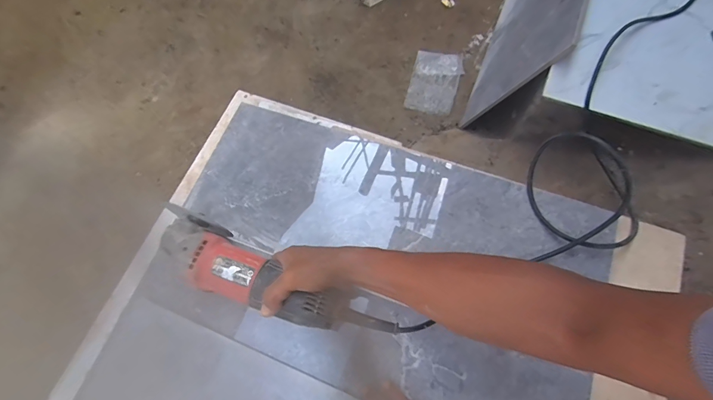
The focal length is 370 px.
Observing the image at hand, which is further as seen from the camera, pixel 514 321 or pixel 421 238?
pixel 421 238

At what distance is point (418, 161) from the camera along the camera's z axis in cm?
55.1

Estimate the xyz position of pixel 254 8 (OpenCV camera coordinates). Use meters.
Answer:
(-0.280, -0.525, 1.002)

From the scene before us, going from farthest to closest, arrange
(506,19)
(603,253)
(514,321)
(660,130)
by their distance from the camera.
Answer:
(506,19) → (660,130) → (603,253) → (514,321)

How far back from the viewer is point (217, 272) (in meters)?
0.439

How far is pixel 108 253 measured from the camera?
78.3cm

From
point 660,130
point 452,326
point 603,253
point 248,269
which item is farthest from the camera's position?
point 660,130

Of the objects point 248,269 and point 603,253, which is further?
point 603,253

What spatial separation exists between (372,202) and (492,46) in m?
0.596

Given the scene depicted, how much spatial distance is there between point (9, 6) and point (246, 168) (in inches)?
43.74

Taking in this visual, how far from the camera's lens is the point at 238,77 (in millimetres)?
933

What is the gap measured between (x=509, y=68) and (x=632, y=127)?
0.849 ft

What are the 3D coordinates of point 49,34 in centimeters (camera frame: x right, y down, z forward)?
(-85.3, -46.0, 101.7)

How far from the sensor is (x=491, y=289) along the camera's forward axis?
0.323m

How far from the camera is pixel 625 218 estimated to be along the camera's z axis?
1.684ft

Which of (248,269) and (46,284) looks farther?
(46,284)

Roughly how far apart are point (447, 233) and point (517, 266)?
0.655 ft

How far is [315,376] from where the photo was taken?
46.1 centimetres

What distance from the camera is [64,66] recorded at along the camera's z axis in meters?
0.975

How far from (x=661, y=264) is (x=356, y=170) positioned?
43.8 cm

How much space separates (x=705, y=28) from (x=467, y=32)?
0.470 metres

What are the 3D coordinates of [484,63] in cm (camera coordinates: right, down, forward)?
(30.7, -32.6, 87.6)

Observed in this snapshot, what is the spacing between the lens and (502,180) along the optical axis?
539 mm
